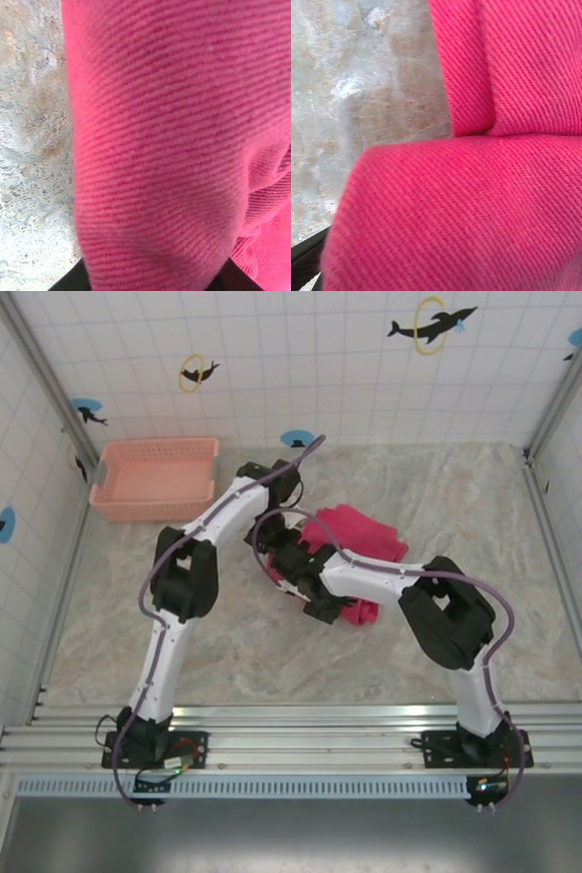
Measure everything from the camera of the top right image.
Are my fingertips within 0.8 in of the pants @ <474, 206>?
no
